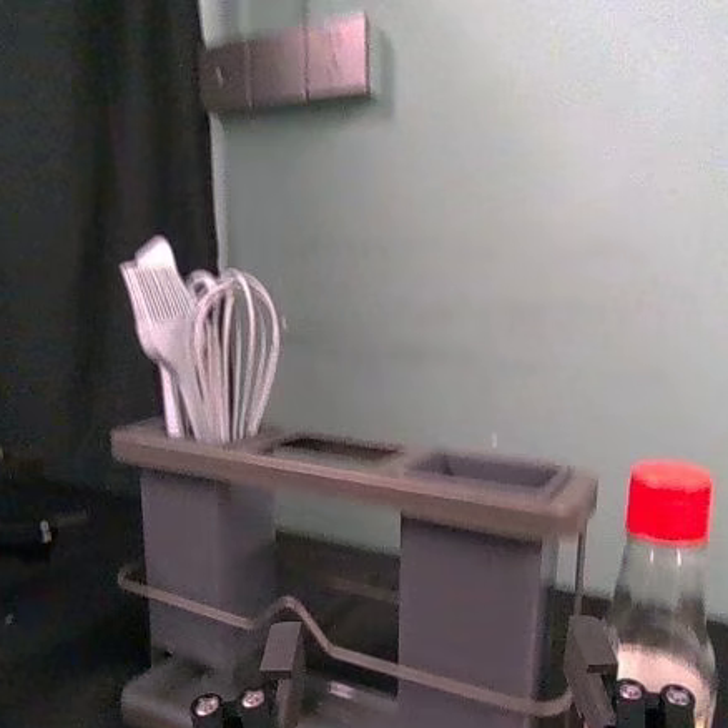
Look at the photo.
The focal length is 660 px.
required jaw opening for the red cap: 0.028 m
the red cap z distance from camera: 0.233 m
